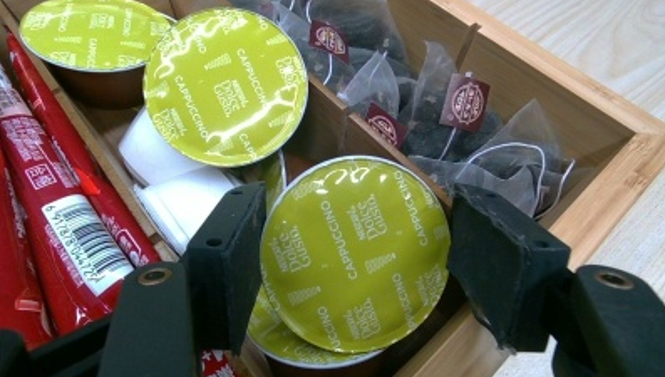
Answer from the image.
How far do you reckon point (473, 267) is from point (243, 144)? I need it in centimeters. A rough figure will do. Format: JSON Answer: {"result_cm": 8}
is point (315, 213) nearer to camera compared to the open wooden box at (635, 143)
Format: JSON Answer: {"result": true}
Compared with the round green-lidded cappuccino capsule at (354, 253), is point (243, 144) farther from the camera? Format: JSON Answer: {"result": true}
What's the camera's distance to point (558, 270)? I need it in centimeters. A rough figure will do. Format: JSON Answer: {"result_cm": 7}
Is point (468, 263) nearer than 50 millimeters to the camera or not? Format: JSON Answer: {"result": false}
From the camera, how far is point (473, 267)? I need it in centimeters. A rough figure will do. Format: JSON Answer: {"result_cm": 8}
